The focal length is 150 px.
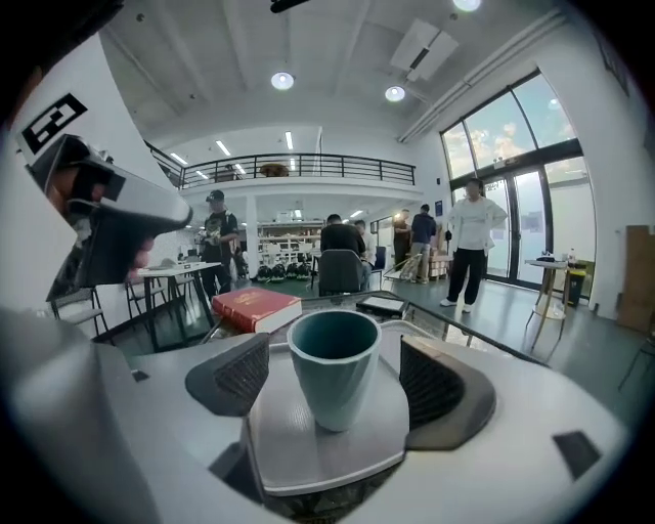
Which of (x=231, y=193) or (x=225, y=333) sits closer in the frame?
(x=225, y=333)

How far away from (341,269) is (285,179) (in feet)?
10.931

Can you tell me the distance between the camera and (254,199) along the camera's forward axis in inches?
142.06

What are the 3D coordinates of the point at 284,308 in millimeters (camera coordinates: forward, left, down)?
(384, 118, 124)

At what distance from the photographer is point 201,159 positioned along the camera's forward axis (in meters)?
4.881

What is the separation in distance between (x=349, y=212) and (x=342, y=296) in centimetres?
623.5

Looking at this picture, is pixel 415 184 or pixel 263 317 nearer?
pixel 263 317

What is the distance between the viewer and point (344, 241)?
63.78 inches

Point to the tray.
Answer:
(306, 455)

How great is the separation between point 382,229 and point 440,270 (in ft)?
14.767

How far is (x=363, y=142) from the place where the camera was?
4.317m

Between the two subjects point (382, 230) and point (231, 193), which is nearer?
point (231, 193)

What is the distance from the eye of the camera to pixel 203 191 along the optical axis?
3.280 meters

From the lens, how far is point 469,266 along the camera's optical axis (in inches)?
60.89

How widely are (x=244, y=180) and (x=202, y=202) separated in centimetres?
134.4

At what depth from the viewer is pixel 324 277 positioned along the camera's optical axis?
1443mm

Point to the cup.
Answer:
(334, 368)

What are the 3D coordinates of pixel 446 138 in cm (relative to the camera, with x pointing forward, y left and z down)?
(319.0, -348.0, -362.6)

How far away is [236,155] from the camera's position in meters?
5.302
